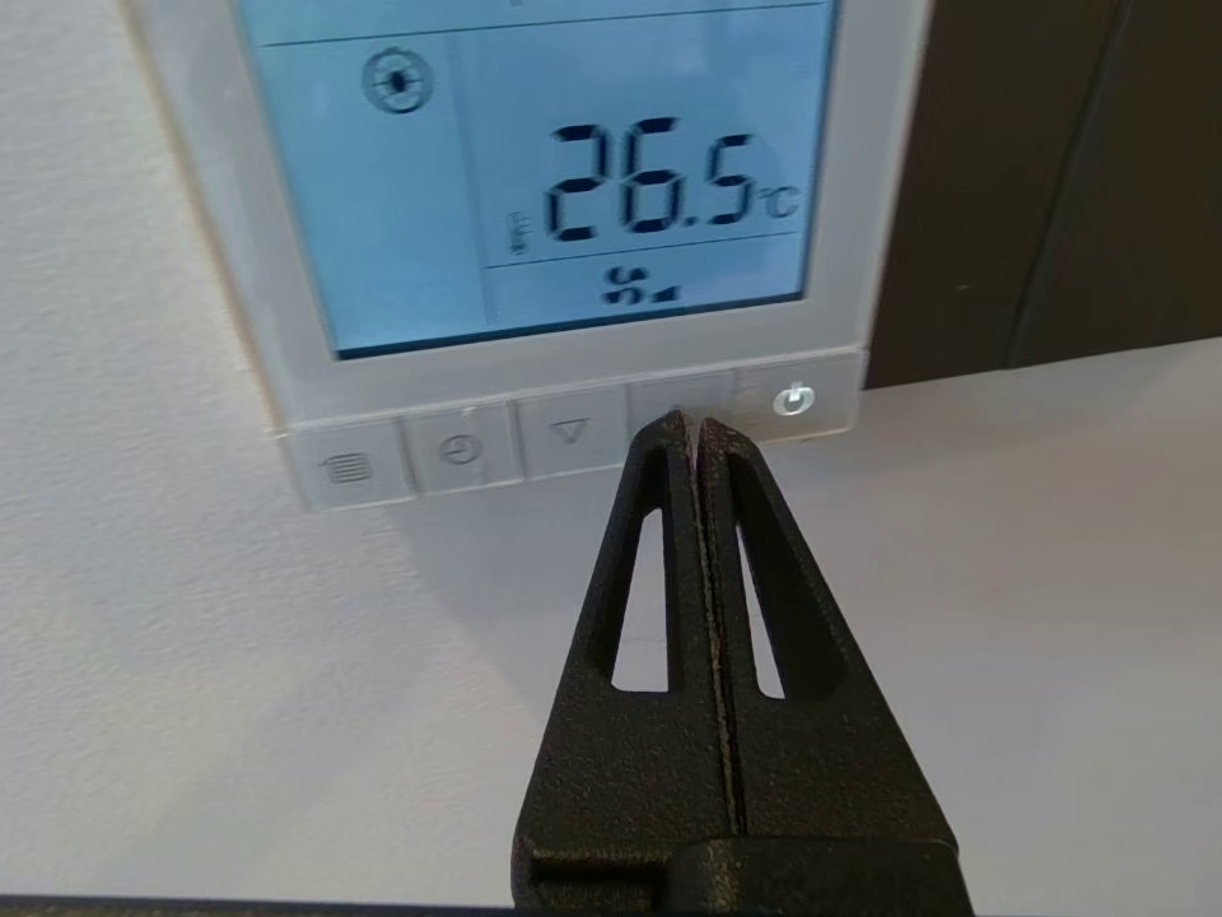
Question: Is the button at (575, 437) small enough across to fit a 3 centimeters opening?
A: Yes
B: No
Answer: A

